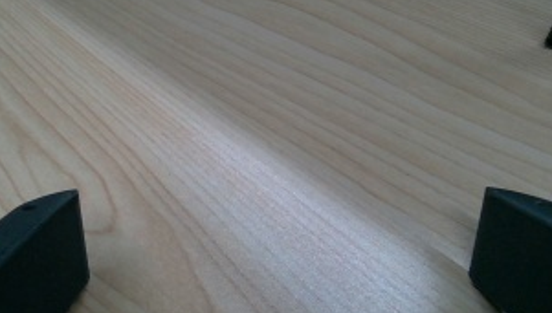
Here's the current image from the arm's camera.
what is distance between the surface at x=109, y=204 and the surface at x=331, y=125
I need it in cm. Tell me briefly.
The surface at x=331, y=125 lies at a distance from the surface at x=109, y=204 of about 9.7 cm.
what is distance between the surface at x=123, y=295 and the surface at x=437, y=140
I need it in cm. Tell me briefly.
The surface at x=437, y=140 lies at a distance from the surface at x=123, y=295 of about 13.9 cm.
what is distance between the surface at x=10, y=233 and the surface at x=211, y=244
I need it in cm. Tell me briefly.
The surface at x=211, y=244 lies at a distance from the surface at x=10, y=233 of about 7.3 cm.
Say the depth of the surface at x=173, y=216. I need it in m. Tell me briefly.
The distance between the lens and the surface at x=173, y=216 is 0.137 m.
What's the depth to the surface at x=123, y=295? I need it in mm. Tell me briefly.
In camera coordinates, the surface at x=123, y=295 has a depth of 116 mm.
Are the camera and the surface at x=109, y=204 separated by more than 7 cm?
Yes
